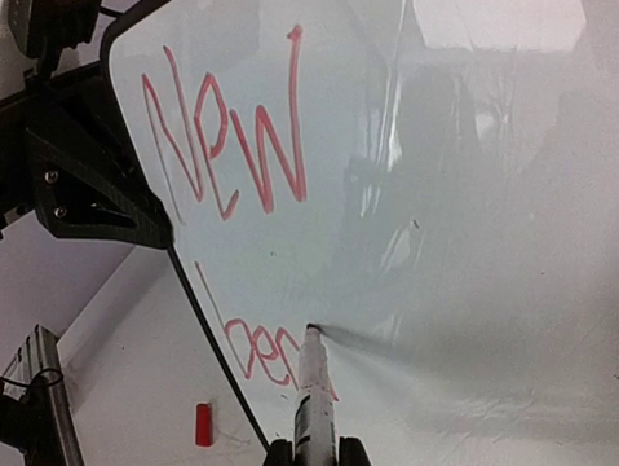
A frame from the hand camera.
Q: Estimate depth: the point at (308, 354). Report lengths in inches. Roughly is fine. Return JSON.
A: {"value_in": 5}
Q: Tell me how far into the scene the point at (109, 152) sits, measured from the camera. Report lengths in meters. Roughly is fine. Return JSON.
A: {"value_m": 0.18}
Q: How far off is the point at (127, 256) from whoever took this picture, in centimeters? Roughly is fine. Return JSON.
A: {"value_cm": 68}
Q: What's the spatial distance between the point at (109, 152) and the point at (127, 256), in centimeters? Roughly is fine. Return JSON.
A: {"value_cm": 55}
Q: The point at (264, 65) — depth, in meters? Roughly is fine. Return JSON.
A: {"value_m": 0.11}
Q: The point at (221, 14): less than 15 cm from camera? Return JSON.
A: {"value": true}
